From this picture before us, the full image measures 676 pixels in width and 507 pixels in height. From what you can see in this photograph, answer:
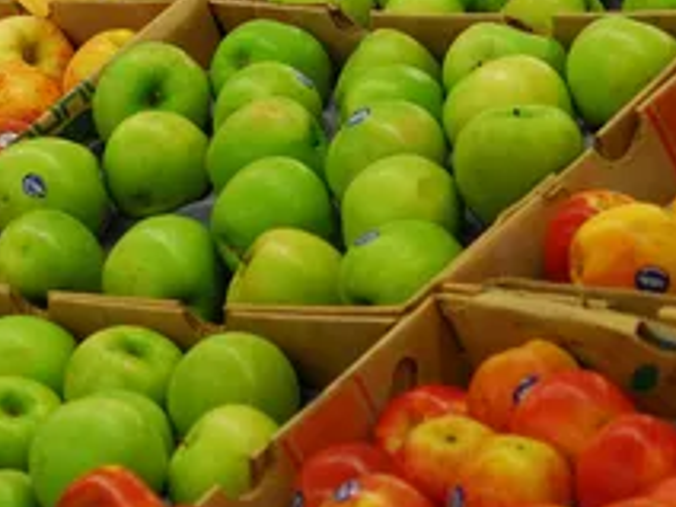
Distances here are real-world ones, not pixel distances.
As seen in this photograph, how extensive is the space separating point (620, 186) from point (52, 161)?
0.58m

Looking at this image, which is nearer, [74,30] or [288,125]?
[288,125]

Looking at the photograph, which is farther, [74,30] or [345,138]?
[74,30]

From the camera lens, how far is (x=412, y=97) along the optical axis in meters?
2.38

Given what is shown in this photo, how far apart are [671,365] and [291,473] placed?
30 cm

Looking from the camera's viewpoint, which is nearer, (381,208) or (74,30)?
(381,208)

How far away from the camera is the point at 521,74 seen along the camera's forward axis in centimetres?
232

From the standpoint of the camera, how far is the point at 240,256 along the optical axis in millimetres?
2280

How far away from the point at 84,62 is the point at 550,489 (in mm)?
1080

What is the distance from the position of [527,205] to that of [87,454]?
0.45 meters

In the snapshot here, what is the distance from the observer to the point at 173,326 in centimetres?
217

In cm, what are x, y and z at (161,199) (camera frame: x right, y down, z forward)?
(-17, -5, 243)

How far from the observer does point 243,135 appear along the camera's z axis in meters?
2.37

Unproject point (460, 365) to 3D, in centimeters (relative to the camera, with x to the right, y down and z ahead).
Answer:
(10, 9, 203)

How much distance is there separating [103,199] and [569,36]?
1.59 ft

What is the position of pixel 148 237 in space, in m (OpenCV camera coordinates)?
(-0.18, -0.01, 2.29)

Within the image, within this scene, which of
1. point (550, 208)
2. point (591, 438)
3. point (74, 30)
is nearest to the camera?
point (591, 438)

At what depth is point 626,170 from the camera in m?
2.19

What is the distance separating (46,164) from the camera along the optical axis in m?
2.42

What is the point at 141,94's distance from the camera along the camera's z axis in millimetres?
2495

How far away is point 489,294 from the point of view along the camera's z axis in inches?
78.4

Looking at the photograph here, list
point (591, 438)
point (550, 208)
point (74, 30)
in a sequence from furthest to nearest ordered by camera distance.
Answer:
point (74, 30)
point (550, 208)
point (591, 438)

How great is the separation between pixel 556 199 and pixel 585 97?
0.71 ft
